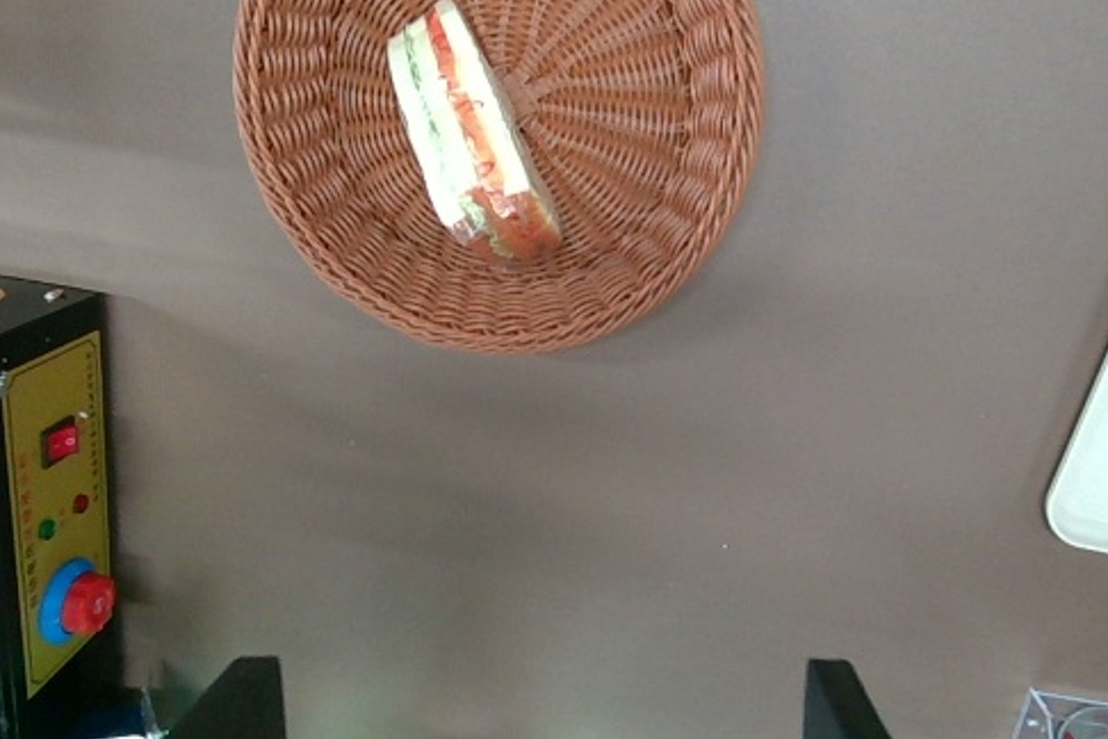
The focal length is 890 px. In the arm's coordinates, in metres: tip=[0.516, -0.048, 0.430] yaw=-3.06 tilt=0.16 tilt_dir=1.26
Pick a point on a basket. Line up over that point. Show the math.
Basket: at (644, 229)
Where the gripper would land: (632, 274)
Offset right in the picture ≈ 0.006 m
Offset up in the picture ≈ 0.025 m
Picture right, in the arm's axes = (cos(yaw), sin(yaw)) = (cos(-3.06), sin(-3.06)) = (-0.997, -0.082)
Picture up, in the arm's axes = (-sin(yaw), cos(yaw)) = (0.082, -0.997)
Move = offset right × picture right + offset up × picture up = 0.006 × (-0.997, -0.082) + 0.025 × (0.082, -0.997) = (-0.004, -0.025) m
Target = tip + move = (0.516, -0.048) + (-0.004, -0.025) = (0.512, -0.073) m
Distance to move = √((-0.004)² + (-0.025)²) = 0.025 m
Lined up already (within 0.02 m)? 0.025 ≥ 0.02, so no
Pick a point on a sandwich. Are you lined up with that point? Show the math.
Sandwich: at (470, 135)
Where the gripper would land: (632, 274)
Offset right in the picture ≈ -0.079 m
Offset up in the picture ≈ 0.084 m
Picture right, in the arm's axes = (cos(yaw), sin(yaw)) = (cos(-3.06), sin(-3.06)) = (-0.997, -0.082)
Picture up, in the arm's axes = (-sin(yaw), cos(yaw)) = (0.082, -0.997)
Move = offset right × picture right + offset up × picture up = -0.079 × (-0.997, -0.082) + 0.084 × (0.082, -0.997) = (0.086, -0.077) m
Target = tip + move = (0.516, -0.048) + (0.086, -0.077) = (0.602, -0.125) m
Distance to move = √(0.086² + (-0.077)²) = 0.115 m
Lined up (within 0.02 m)? 0.115 ≥ 0.02, so no
